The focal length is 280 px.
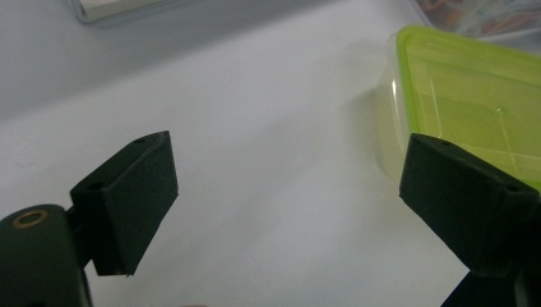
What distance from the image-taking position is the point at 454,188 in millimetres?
79

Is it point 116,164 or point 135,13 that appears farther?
point 135,13

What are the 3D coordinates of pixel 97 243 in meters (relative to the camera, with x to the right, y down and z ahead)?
(-0.043, 0.022, 0.068)

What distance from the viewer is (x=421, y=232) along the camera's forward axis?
0.612ft

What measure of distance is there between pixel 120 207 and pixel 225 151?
0.352 feet

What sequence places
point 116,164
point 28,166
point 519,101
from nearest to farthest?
point 116,164, point 28,166, point 519,101

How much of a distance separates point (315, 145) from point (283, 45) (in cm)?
8.8

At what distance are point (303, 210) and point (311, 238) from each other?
0.02 m

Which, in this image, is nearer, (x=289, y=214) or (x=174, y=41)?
(x=289, y=214)

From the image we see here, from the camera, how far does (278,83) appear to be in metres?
0.20

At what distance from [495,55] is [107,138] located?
26.6cm

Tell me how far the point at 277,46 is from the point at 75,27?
0.460 ft

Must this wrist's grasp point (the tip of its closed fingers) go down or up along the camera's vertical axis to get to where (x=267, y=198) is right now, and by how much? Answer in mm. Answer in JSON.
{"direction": "down", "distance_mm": 32}

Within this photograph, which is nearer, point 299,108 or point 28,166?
point 28,166

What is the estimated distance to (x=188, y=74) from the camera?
0.623 feet

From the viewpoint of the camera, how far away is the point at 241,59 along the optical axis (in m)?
0.21

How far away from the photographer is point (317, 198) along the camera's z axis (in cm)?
17.8

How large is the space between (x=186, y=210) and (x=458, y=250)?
128 millimetres

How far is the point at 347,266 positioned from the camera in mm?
166

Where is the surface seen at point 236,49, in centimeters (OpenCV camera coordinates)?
(-2.6, -7.8, 20.8)

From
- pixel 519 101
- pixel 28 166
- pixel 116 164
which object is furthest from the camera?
pixel 519 101

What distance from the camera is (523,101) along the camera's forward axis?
0.19 meters

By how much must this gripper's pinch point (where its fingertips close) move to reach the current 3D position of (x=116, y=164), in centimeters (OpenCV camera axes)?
(-4.7, 0.8, -3.2)

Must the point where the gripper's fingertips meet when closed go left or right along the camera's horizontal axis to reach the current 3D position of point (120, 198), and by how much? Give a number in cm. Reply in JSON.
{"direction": "left", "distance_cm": 4.2}

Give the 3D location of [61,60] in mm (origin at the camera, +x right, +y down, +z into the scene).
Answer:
(-131, -58, 172)

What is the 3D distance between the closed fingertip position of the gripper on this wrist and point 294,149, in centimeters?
8.1

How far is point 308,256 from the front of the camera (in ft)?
0.53
